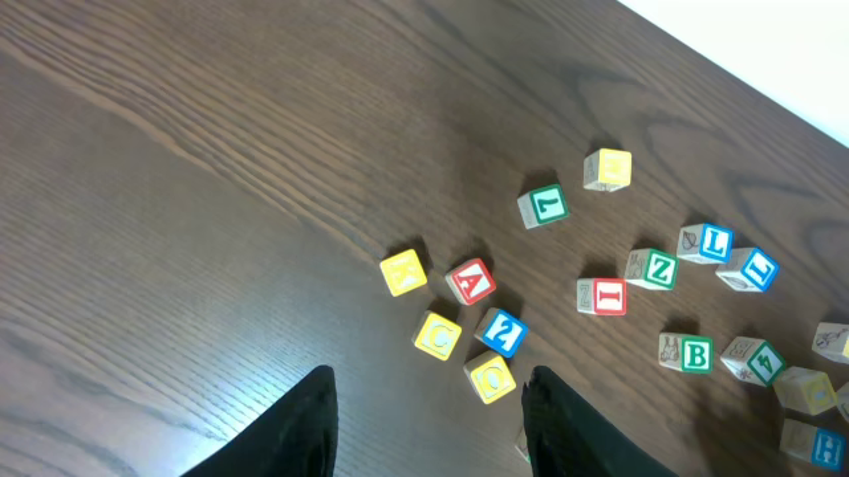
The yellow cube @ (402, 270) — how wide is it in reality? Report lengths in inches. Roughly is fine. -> Looks like 1 in.
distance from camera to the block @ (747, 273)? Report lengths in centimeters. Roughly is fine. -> It's about 39 cm away.
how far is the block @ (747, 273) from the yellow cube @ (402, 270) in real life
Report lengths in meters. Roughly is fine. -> They're about 0.31 m apart.
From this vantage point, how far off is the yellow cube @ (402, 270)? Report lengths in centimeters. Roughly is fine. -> Estimated at 35 cm.
